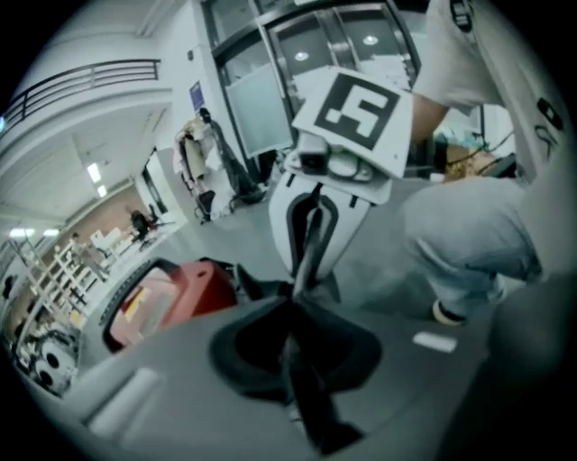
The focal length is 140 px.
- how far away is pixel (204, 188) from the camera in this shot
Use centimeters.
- approximately 180.1 centimeters
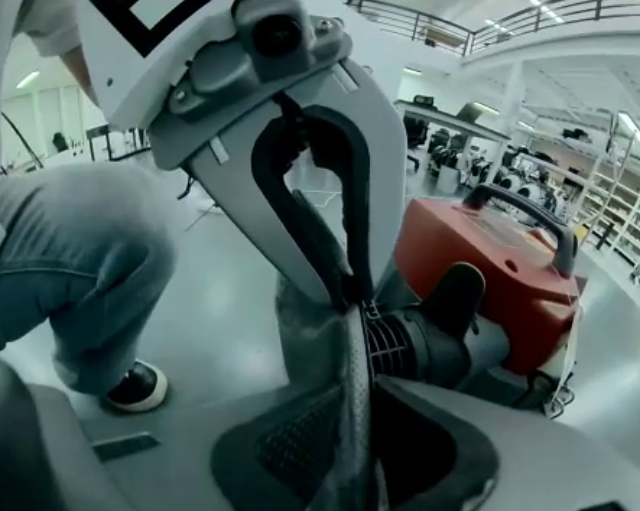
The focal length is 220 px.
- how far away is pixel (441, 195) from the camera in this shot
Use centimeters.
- approximately 202.1 centimeters
